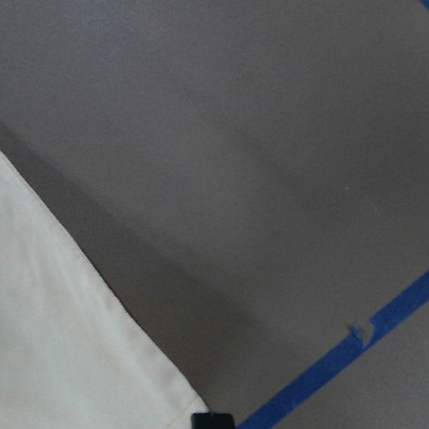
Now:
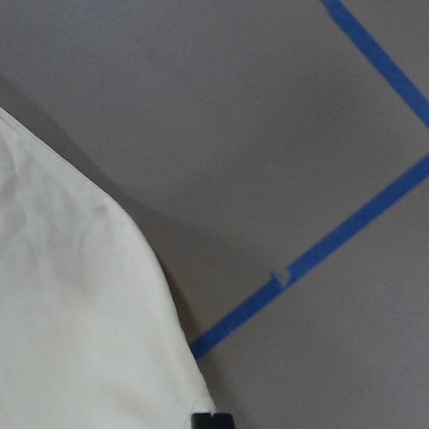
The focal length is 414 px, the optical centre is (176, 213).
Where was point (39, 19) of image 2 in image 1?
out of view
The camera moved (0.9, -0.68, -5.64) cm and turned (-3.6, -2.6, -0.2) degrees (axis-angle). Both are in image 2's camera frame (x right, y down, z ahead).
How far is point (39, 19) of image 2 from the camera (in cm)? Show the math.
Match in image 1: out of view, so can't triangulate
Depth ≈ 26.5 cm
